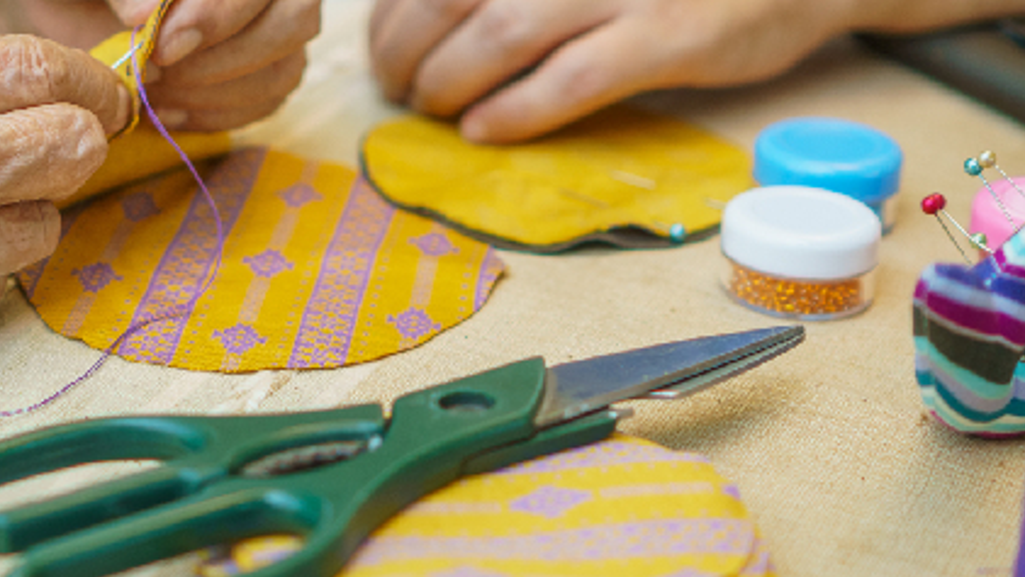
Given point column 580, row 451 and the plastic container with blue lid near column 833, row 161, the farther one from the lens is the plastic container with blue lid near column 833, row 161.
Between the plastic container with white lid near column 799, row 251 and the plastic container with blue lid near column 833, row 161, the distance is 2.5 inches.
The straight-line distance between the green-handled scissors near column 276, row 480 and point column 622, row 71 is 9.5 inches.
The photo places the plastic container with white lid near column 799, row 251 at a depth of 19.1 inches.
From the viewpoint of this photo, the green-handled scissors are 15.4 inches away.
